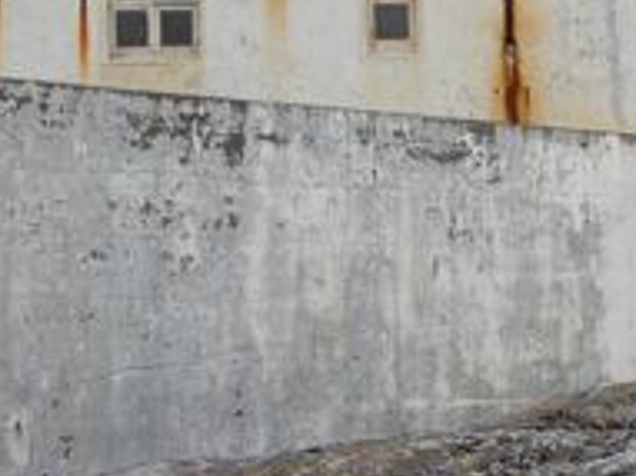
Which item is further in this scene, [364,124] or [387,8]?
[387,8]

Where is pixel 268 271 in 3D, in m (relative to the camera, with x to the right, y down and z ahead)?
(-0.39, 0.26, 14.56)

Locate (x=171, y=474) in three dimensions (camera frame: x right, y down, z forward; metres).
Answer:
(-0.93, 1.51, 11.78)

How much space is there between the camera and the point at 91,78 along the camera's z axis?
1877 centimetres

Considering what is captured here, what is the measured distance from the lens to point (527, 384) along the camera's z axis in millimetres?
16243

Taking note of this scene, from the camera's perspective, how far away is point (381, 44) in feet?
62.4

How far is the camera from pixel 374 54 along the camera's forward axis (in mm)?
18960

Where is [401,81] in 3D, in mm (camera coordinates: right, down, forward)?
(870, -1632, 18893)

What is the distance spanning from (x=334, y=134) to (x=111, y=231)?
7.42 feet

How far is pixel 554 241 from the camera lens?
16700 mm

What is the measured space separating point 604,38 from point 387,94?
2.34m

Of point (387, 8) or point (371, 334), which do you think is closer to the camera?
point (371, 334)

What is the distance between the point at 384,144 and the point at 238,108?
4.89ft

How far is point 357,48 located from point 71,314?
6.41 meters

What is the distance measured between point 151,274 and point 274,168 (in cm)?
144

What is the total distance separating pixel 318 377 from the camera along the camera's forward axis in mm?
14806

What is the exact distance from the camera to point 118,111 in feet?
45.2

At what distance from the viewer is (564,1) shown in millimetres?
18876

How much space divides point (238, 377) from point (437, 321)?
2185 millimetres

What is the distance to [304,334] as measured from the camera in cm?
1478
